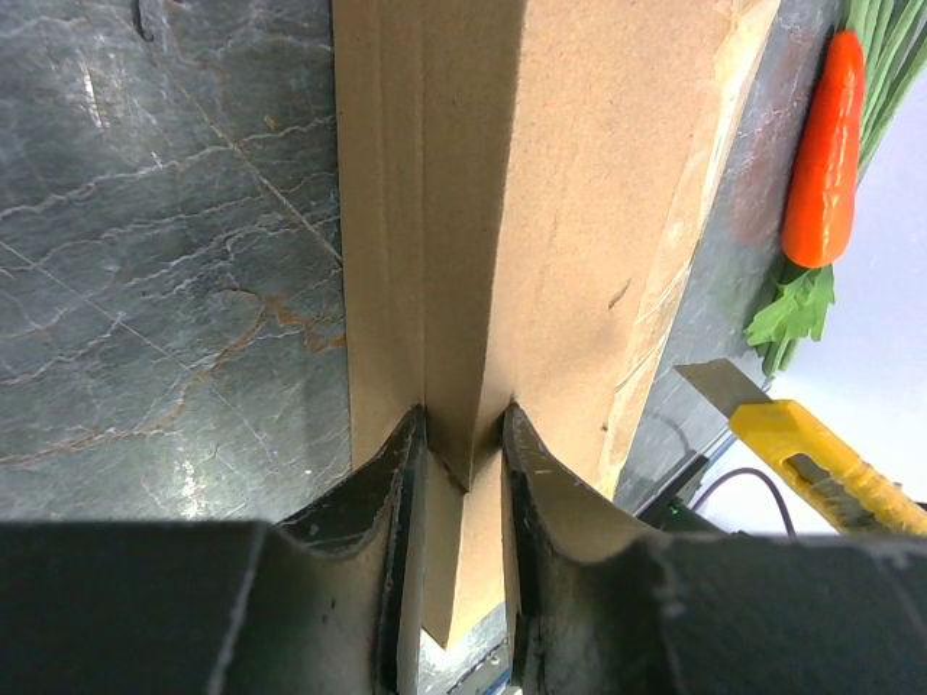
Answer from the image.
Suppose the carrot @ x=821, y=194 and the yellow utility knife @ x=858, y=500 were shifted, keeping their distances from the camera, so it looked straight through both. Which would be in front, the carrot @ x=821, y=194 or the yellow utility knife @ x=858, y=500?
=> The yellow utility knife
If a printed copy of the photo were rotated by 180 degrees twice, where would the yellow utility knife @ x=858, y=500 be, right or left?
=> Right
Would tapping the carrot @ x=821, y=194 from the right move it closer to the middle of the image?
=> Yes
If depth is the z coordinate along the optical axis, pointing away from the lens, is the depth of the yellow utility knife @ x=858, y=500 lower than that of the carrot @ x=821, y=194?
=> Yes
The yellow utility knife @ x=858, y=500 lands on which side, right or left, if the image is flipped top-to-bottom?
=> Right
